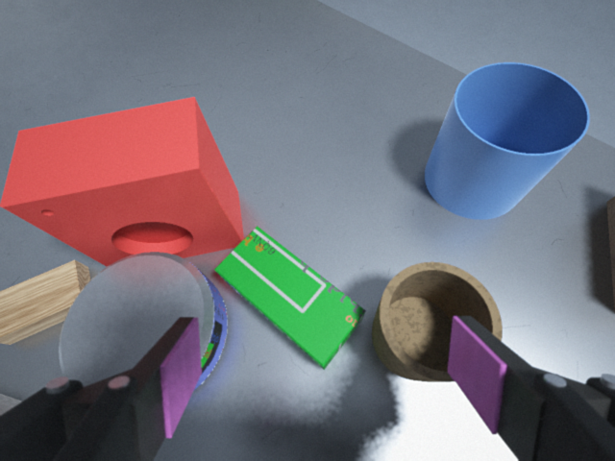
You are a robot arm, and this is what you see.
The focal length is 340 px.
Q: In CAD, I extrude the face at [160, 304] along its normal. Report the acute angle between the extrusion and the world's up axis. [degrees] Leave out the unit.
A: 0
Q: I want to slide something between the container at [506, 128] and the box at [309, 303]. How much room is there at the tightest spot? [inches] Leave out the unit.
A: 4
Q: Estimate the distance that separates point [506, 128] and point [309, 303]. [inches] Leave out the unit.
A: 7
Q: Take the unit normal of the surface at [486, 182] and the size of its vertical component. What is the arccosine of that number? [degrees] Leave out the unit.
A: 90
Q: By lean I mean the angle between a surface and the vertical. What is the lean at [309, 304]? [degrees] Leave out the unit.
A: 90
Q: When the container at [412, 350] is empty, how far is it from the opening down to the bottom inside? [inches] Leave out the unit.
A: 2
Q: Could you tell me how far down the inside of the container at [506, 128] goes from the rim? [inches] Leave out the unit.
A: 3
